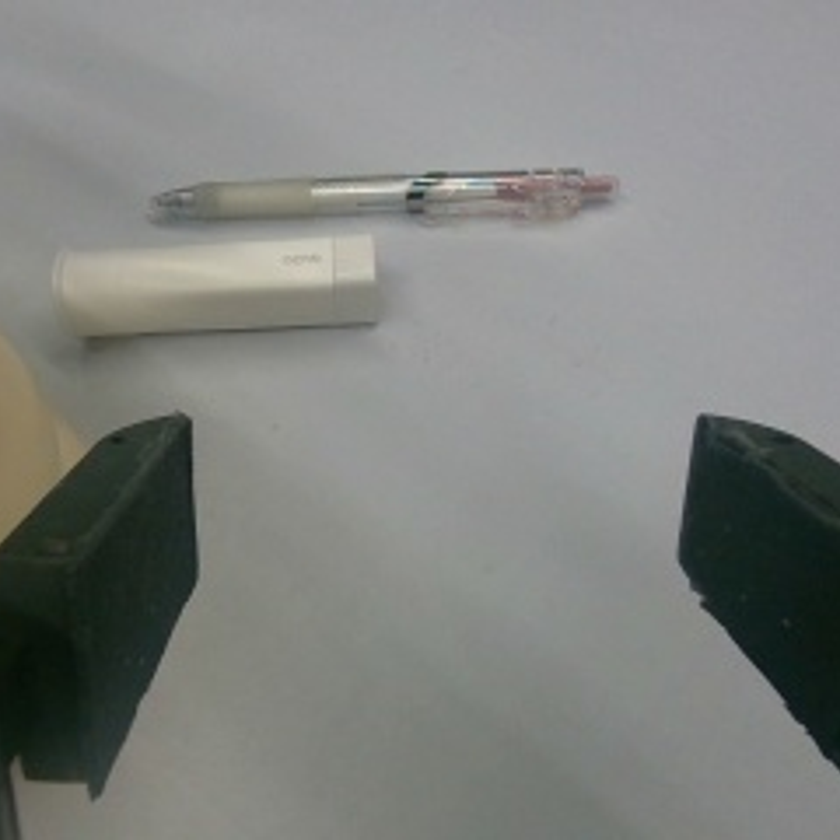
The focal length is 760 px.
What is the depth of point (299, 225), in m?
0.246
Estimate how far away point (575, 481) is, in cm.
18.9
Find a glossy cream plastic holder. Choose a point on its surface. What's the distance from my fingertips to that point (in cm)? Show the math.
Where the fingertips would meet: pixel (429, 463), depth: about 11.2 cm
Glossy cream plastic holder: pixel (295, 281), depth: about 20.6 cm
Forward = object depth - fingertip depth = 20.6 - 11.2 = 9.4 cm
Right of the fingertips: about -2.9 cm
Down from the fingertips: about -4.4 cm
Distance = sqrt(forward^2 + right^2 + down^2) = sqrt(9.4^2 + (-2.9)^2 + (-4.4)^2) = 10.8 cm
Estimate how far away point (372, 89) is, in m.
0.281
